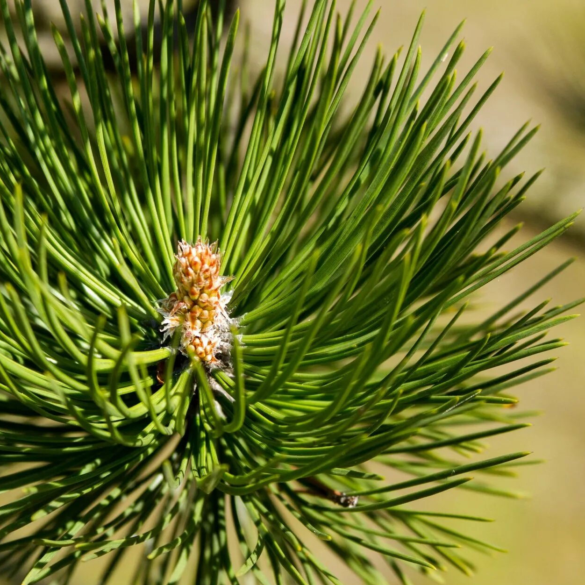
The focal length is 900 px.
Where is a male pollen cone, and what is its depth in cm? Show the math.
Position in the image: (198, 302)
Opposite edges: (198, 239), (204, 362)
Size in the image = sqrt((204 - 198)^2 + (362 - 239)^2) = 123 px
Actual size ≈ 2.4 cm
Distance from the camera = focal length * actual size / size in the image = 900 * 2.4 / 123 = 17.6 cm
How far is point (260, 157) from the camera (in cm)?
18.1
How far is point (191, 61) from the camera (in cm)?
18.1
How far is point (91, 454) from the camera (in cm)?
16.9
